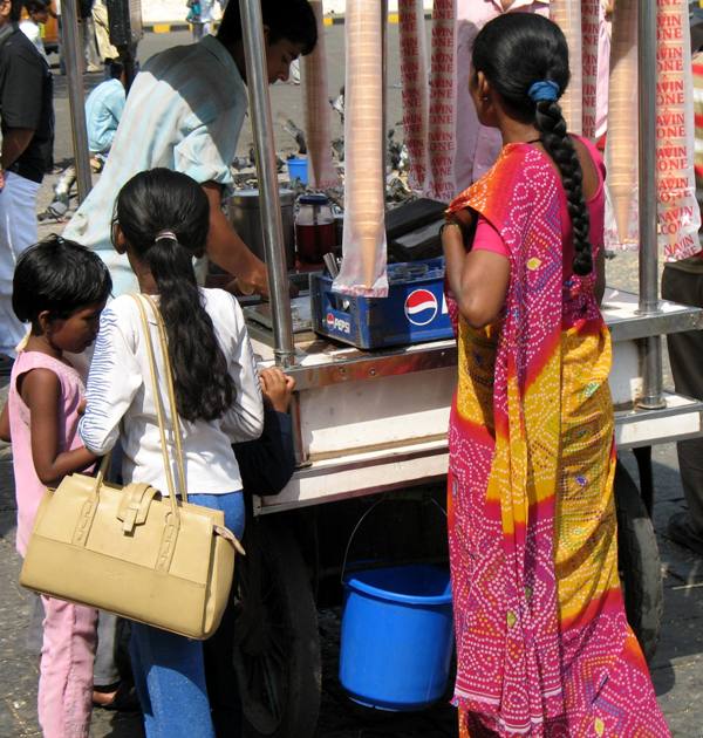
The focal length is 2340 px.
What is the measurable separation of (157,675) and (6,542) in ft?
13.2

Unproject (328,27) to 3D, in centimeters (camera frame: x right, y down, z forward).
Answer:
(-40, -604, 4141)

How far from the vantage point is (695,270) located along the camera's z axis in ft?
25.8

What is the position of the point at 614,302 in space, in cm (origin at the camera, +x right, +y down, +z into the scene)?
(72, -18, 643)

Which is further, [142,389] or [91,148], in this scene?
[91,148]

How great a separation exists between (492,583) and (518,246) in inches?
31.2

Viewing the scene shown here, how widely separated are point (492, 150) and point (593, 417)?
2.16 metres

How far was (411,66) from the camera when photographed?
7279 millimetres

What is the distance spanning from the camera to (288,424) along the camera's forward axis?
527 cm

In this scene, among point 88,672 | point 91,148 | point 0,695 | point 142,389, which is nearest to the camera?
point 142,389

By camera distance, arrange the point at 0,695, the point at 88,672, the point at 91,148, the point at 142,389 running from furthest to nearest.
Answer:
the point at 91,148 > the point at 0,695 > the point at 88,672 > the point at 142,389

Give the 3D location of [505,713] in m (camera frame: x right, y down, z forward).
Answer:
(0.33, 0.75, 5.06)

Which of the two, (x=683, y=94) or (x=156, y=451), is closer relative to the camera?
(x=156, y=451)

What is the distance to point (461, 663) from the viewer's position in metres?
5.21

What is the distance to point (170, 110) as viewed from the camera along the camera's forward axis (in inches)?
234

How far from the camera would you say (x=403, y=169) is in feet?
58.4

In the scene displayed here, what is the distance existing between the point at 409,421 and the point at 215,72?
105 cm

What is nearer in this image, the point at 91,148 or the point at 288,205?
the point at 288,205

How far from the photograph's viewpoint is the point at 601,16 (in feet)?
21.7

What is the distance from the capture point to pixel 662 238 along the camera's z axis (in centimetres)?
619

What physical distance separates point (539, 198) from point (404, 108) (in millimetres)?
2640

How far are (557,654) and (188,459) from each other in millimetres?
943

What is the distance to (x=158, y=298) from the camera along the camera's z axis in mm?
4727
